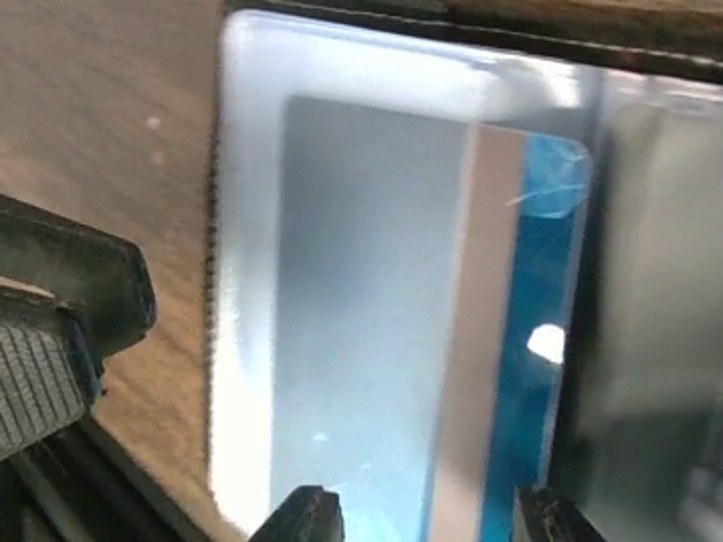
Who's farther from the camera here, the spot at <1, 290> or the spot at <184, 300>?
Answer: spot at <184, 300>
Depth of the spot at <166, 504> minus depth of the spot at <320, 134>? I need it in centimeters. Digits only.
Answer: 8.4
How far is the spot at <334, 61> from me, looking through this camera? I need it in centimeters. Digits only.
Answer: 11.6
Let me know the depth of the spot at <415, 399>. I need it in centimeters. Digits only.
Answer: 11.4
